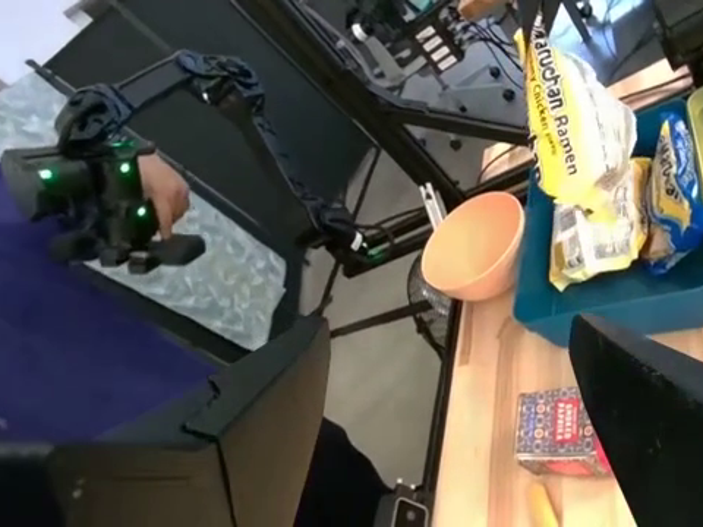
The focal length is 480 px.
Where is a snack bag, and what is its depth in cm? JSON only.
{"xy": [678, 212], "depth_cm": 41.9}
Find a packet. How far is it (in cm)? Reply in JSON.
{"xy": [582, 122], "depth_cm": 27.4}
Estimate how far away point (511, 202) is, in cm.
58.7
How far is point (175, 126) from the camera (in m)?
2.75
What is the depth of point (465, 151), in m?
2.74
